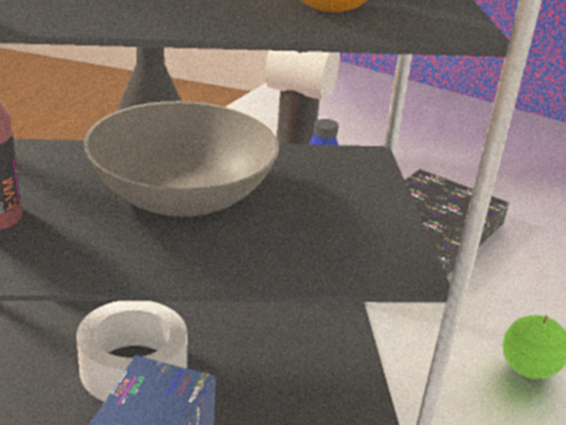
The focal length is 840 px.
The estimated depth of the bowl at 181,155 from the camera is 80.8 cm.
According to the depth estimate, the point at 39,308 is 92.5 cm from the camera.
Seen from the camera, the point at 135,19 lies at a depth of 56.0 cm.
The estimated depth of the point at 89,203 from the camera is 74.3 cm.
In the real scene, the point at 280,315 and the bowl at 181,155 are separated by 24.1 cm, point to point.
